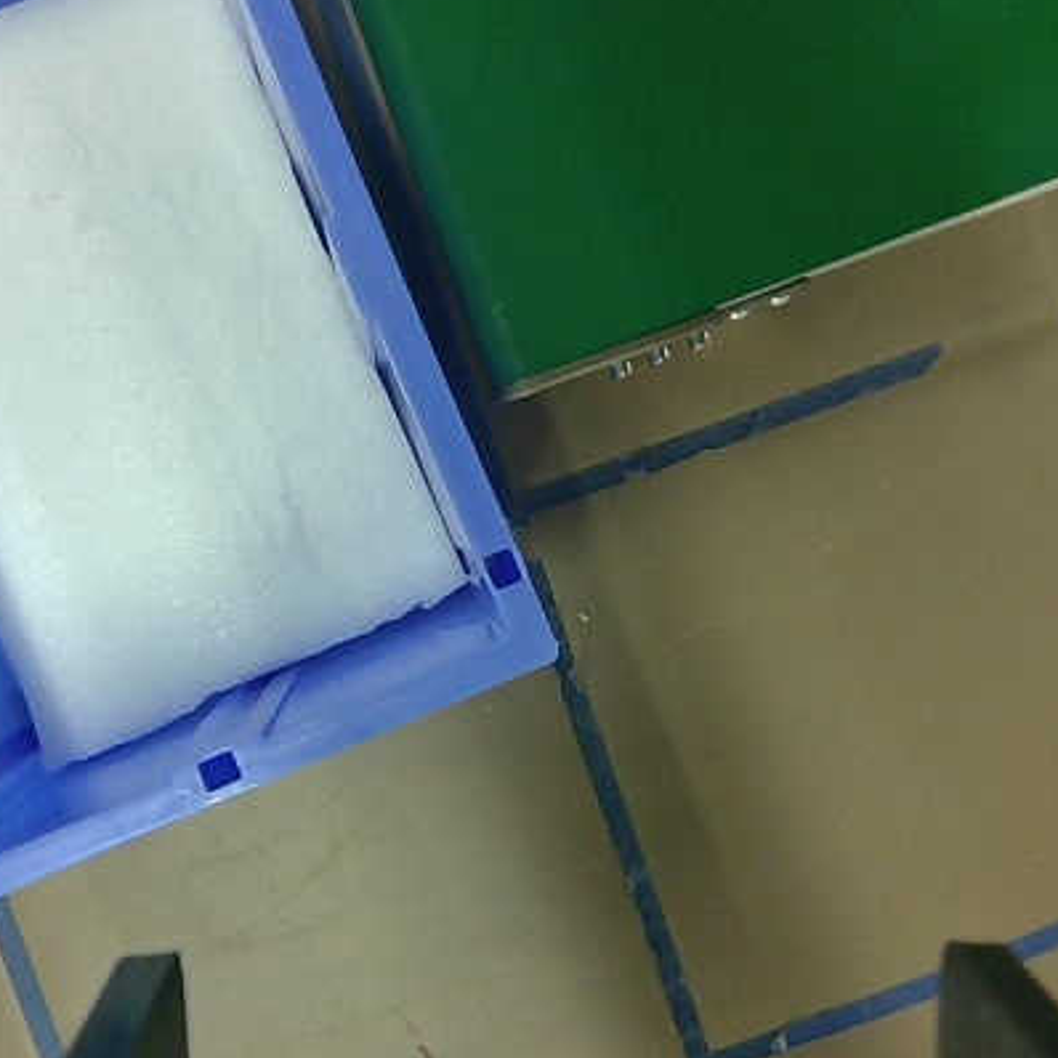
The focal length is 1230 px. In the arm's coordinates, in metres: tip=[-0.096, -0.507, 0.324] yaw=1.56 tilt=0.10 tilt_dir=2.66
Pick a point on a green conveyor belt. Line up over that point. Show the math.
Green conveyor belt: at (671, 105)
Going straight down, the gripper lands at: (453, 666)
Gap right in the image: about 0.071 m
Gap up in the image: about 0.196 m
Image right, in the arm's axes = (cos(yaw), sin(yaw)) = (cos(1.56), sin(1.56)) = (0.011, 1.000)
Image up, in the arm's axes = (-sin(yaw), cos(yaw)) = (-1.000, 0.011)
Move = gap right * image right + gap up * image up = 0.071 * (0.011, 1.000) + 0.196 * (-1.000, 0.011) = (-0.195, 0.073) m
Goal = tip + move = (-0.096, -0.507) + (-0.195, 0.073) = (-0.291, -0.434) m
Distance to move = sqrt((-0.195)^2 + 0.073^2) = 0.208 m
Lined up to begin with (within 0.02 m)? 0.208 >= 0.02, so no
